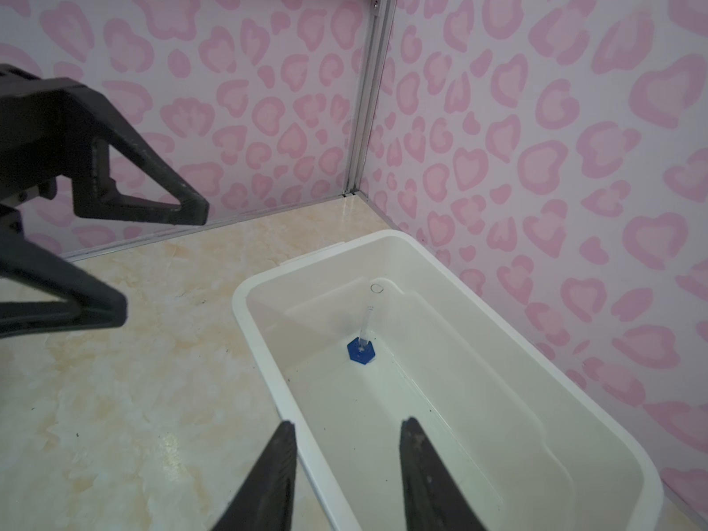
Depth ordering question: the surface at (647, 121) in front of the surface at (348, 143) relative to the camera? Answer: Yes.
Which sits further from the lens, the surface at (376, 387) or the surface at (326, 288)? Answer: The surface at (376, 387).
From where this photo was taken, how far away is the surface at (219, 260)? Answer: Approx. 535 millimeters.
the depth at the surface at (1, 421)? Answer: Approx. 318 millimeters.
